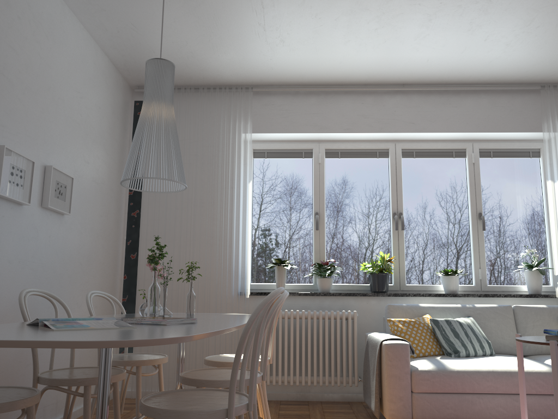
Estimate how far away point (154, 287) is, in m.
2.554
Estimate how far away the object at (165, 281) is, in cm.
237.0
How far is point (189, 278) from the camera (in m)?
2.449
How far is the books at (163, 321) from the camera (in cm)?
199.0
